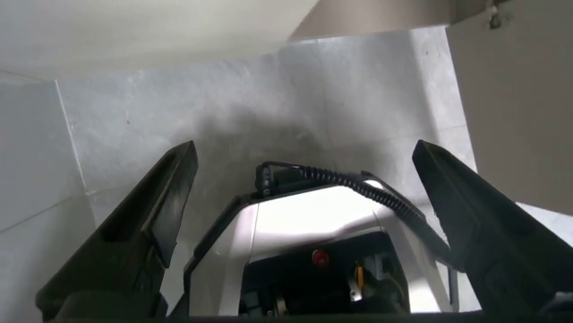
Can you tell how far the floor at [268, 99] is from the camera (inches)? Round it.
=> 25
Depth of pixel [396, 114] from the viewer (inches)? Round it.
=> 29
Which lies at the greater depth: pixel [21, 197] or pixel [62, 155]?
=> pixel [62, 155]
From where the camera sits, does pixel [259, 102] lie nearer than pixel [264, 237]? Return a boolean.
=> False
What distance separates pixel [62, 155] from the floor at [268, 99] (inches)? Round it.
=> 16
Looking at this photo, what's the depth of pixel [371, 300] (inches)? Round it.
=> 22
depth of pixel [363, 56]
Use inches. Round it.
=> 27
